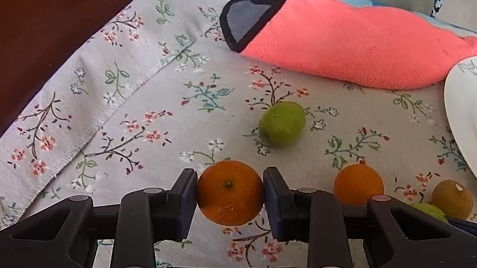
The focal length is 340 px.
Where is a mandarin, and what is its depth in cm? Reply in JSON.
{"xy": [230, 192], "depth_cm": 13.2}
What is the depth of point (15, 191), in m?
0.189
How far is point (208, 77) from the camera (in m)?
0.292
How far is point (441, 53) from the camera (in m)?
0.290
